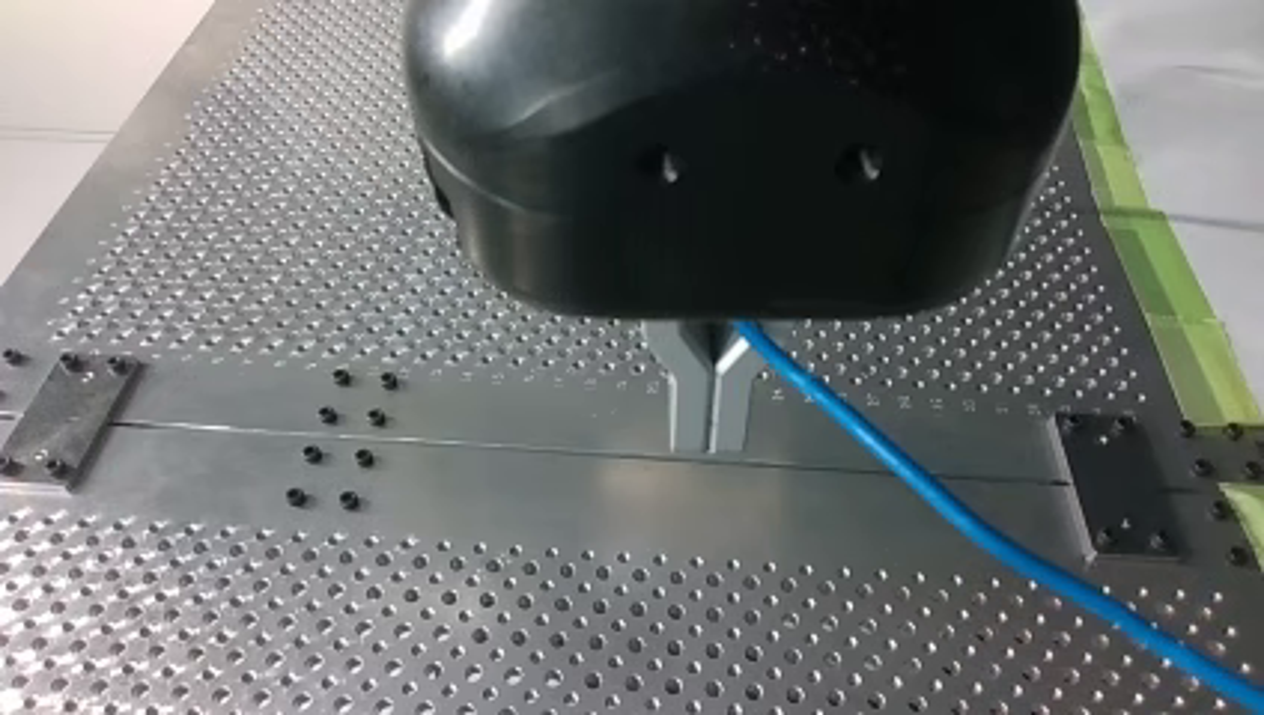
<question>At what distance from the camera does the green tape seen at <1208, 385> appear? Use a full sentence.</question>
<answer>Seen from the camera, the green tape seen at <1208, 385> lies at a depth of 588 mm.</answer>
